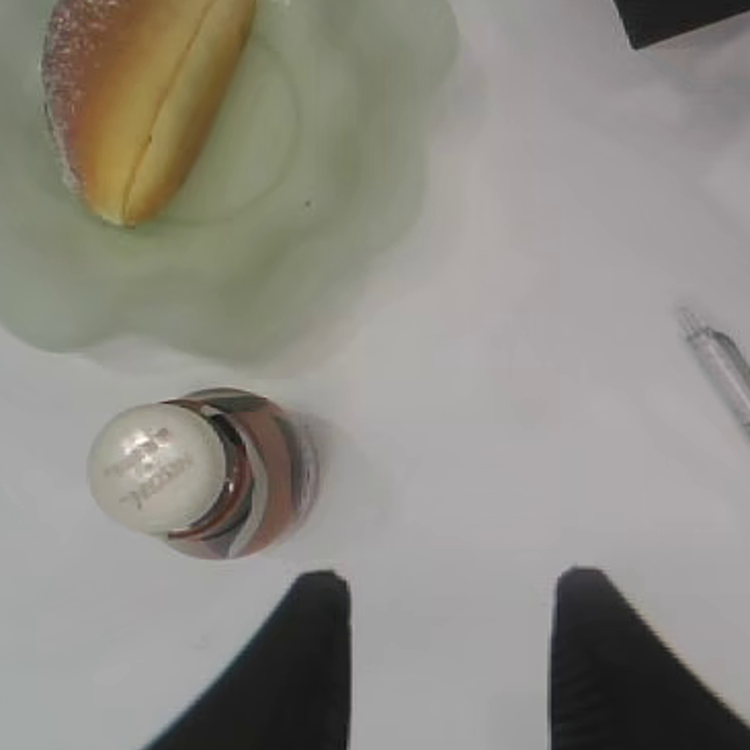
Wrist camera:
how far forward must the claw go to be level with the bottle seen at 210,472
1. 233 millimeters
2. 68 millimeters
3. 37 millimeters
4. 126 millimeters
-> 4
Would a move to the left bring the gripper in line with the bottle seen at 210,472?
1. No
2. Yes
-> 2
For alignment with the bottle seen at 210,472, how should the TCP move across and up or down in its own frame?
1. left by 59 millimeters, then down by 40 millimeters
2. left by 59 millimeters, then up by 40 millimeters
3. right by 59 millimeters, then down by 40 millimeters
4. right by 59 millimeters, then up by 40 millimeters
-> 1
